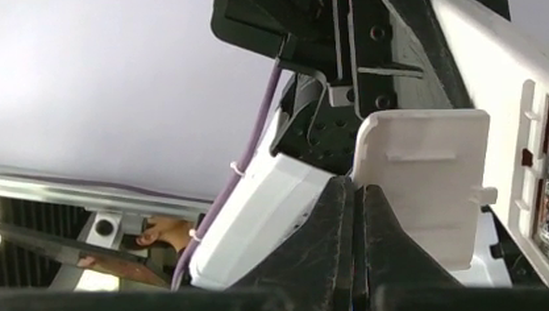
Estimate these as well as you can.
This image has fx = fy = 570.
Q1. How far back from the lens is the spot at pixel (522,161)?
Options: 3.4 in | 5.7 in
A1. 5.7 in

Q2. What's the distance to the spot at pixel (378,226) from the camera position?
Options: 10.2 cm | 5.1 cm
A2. 10.2 cm

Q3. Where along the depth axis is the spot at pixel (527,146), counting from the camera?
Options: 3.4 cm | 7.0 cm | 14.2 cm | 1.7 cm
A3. 14.2 cm

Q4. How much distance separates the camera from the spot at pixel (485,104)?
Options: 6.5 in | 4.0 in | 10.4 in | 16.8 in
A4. 6.5 in

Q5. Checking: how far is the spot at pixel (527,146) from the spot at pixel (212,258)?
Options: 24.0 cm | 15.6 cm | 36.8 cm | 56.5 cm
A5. 36.8 cm

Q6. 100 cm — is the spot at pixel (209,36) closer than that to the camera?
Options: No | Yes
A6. Yes

